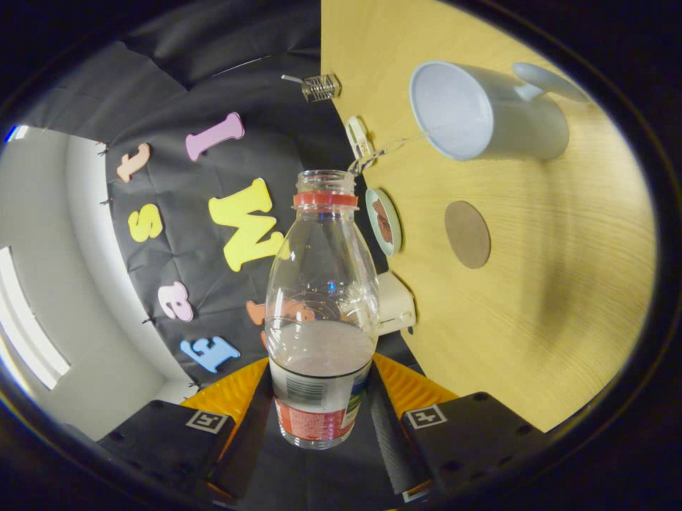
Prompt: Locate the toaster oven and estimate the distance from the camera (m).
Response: I can't answer that: there isn't a toaster oven in the photo.

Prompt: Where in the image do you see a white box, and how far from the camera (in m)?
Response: (396, 305), 0.541 m

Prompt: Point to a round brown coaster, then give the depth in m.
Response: (468, 233), 0.285 m

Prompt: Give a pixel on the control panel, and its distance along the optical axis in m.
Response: No control panel in view, so I can't say.

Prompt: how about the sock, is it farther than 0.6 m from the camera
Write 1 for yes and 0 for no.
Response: I can't see the sock here.

